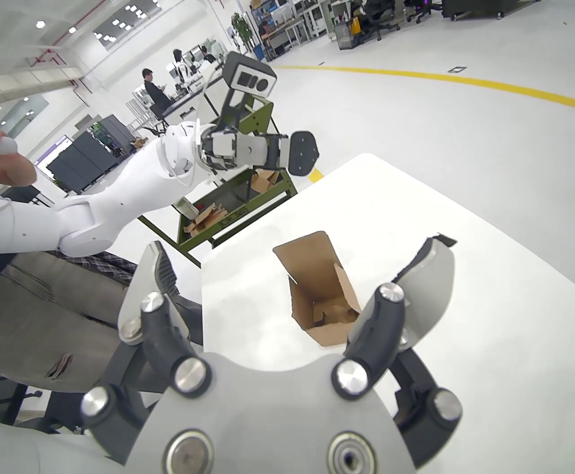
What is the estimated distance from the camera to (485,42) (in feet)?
4.860

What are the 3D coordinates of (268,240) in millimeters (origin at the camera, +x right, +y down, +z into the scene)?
(-44, 38, 555)

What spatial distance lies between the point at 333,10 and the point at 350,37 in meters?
0.353

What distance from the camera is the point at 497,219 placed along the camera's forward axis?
33.14 inches

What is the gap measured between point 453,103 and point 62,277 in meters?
2.029

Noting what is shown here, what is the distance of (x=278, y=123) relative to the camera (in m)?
2.201

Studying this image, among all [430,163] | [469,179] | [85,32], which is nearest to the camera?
[469,179]

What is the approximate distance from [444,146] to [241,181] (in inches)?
44.94

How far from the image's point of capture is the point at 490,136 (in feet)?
3.422

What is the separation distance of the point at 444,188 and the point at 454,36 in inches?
72.12

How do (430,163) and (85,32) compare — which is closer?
(430,163)

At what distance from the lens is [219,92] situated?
47.17 inches

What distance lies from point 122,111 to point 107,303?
16.592ft

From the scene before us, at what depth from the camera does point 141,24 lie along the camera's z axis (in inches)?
137.14

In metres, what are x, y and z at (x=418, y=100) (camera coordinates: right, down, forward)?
(0.952, -0.895, 1.460)

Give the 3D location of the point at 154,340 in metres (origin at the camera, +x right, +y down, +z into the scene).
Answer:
(-0.042, 0.037, 0.066)

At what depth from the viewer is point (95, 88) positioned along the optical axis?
145.92 inches

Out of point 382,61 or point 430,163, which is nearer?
point 430,163

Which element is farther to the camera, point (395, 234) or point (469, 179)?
point (469, 179)

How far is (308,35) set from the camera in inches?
127.39

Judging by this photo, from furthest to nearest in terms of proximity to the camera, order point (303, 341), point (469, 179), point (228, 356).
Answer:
point (469, 179), point (228, 356), point (303, 341)

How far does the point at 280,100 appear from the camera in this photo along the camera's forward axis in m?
2.592

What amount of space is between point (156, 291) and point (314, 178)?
1443 mm
